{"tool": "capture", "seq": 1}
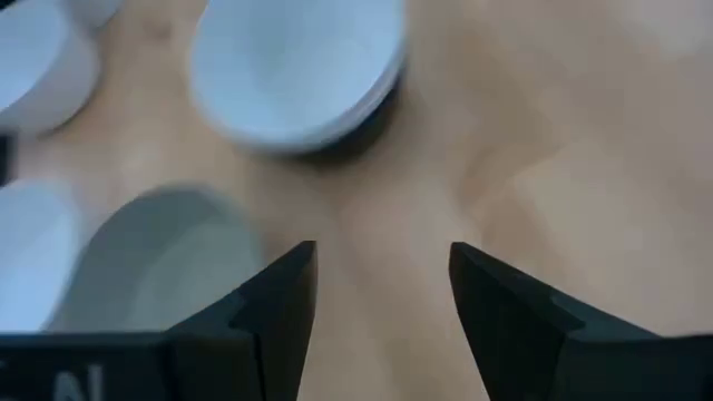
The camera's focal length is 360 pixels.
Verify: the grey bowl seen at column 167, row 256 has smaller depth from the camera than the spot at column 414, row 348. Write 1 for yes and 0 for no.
0

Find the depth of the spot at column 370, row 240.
27.1 cm.

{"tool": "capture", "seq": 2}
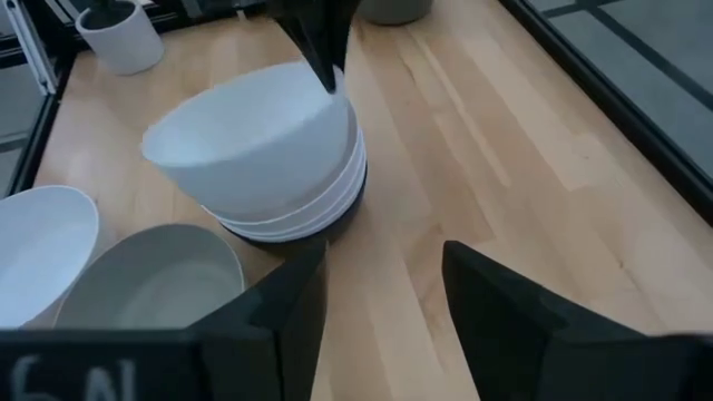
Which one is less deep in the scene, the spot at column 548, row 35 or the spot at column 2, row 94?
The spot at column 548, row 35.

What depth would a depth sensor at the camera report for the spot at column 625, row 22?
191.7 cm.

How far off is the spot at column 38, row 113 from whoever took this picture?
52.7 cm.

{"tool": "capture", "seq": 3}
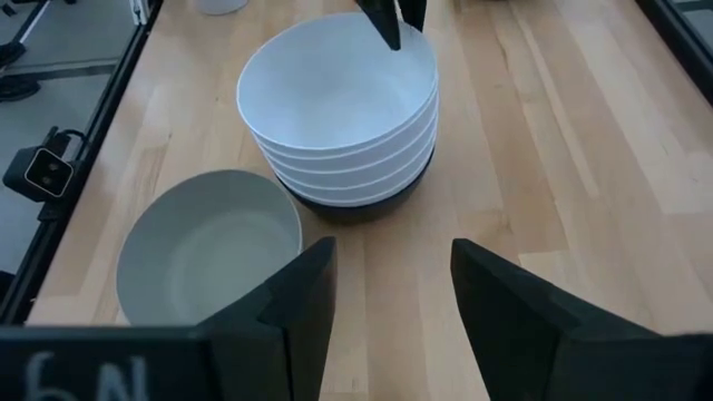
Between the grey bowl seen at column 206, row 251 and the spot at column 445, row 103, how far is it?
31.0 cm.

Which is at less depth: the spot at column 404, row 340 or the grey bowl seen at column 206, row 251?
The spot at column 404, row 340.

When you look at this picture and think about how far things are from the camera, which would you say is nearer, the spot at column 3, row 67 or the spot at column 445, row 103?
The spot at column 445, row 103.

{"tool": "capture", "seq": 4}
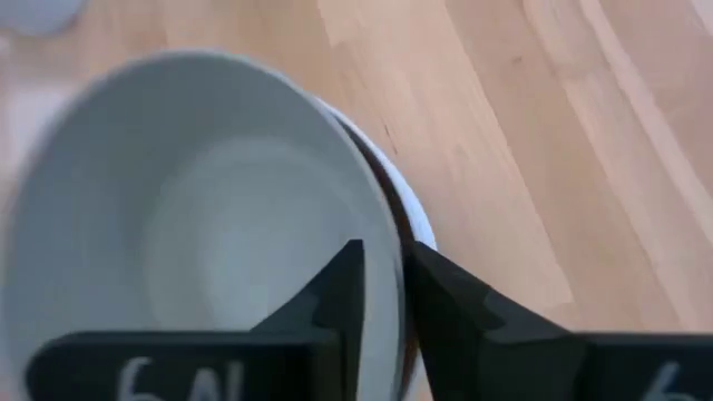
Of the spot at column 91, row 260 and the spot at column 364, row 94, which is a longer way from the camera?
The spot at column 364, row 94.

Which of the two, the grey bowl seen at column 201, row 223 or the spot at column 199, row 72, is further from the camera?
The grey bowl seen at column 201, row 223.

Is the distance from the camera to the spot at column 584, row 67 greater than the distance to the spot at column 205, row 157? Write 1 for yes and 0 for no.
1

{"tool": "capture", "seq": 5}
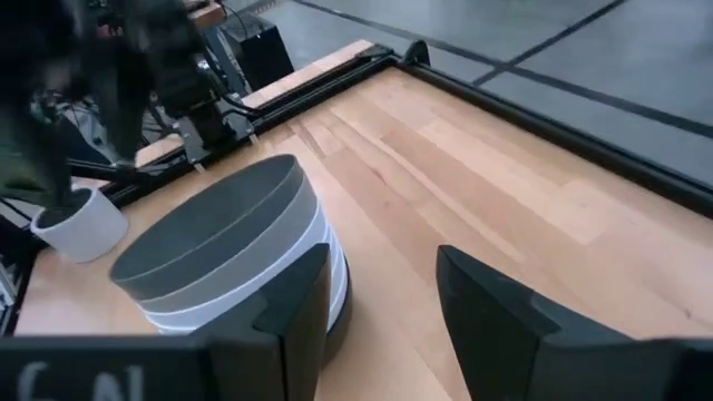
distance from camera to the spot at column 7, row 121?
21.0 cm.

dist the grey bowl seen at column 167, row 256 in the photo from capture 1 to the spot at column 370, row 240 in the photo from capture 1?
17.3 cm.

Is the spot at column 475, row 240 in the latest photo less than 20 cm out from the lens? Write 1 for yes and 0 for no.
0

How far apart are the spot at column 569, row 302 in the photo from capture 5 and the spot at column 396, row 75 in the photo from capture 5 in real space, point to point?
52.3 cm.

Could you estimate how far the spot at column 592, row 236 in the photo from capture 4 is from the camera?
22.1 cm.

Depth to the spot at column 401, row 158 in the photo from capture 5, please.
51.0 cm.

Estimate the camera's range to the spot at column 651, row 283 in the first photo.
21.6 cm.

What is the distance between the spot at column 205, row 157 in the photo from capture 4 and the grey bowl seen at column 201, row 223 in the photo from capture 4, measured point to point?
3.1 cm.

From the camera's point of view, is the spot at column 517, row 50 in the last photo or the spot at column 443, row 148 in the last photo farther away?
The spot at column 517, row 50 in the last photo.

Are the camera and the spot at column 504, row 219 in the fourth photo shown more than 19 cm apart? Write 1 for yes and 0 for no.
1

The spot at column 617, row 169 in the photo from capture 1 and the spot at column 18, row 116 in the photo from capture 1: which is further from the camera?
The spot at column 18, row 116 in the photo from capture 1.

